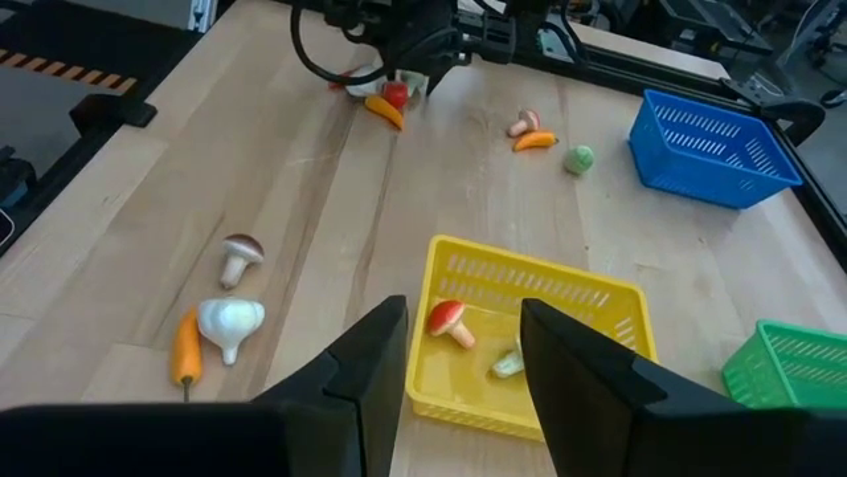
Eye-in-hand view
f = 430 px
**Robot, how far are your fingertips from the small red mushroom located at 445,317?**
18.0 centimetres

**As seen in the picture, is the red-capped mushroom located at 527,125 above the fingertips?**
yes

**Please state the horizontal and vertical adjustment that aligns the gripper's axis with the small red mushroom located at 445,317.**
right: 0.2 centimetres, down: 9.1 centimetres

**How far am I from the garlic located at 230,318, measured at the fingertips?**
18.8 centimetres

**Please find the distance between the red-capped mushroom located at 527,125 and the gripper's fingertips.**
39.7 centimetres

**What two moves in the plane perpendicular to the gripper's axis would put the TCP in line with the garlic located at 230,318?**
left: 12.4 centimetres, down: 7.3 centimetres

